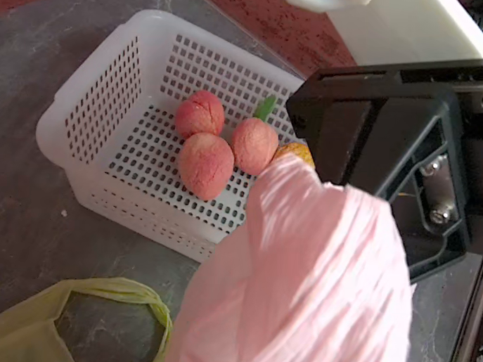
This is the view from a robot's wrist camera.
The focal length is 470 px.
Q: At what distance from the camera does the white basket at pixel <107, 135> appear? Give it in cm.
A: 55.1 cm
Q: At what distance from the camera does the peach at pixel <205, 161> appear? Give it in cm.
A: 52.7 cm
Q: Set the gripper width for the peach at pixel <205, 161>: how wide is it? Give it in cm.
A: 6.2 cm
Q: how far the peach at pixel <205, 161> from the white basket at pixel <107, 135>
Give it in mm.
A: 122 mm
